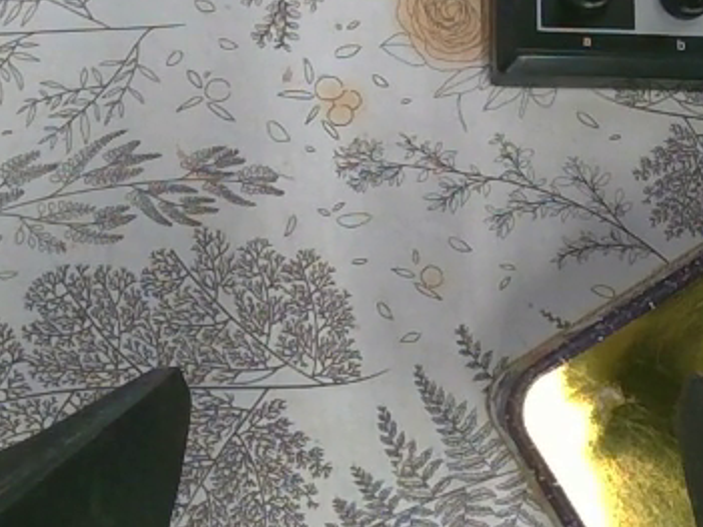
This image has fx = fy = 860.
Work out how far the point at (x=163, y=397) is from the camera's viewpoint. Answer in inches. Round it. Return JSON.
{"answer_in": 5}
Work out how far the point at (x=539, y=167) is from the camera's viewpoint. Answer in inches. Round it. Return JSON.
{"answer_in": 11}
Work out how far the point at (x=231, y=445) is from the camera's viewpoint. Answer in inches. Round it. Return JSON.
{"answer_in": 11}
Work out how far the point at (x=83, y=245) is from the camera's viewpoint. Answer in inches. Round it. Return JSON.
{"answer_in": 11}
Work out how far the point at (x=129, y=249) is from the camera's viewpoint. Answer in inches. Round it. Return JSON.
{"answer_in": 11}
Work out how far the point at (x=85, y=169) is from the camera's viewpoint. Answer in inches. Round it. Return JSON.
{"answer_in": 12}
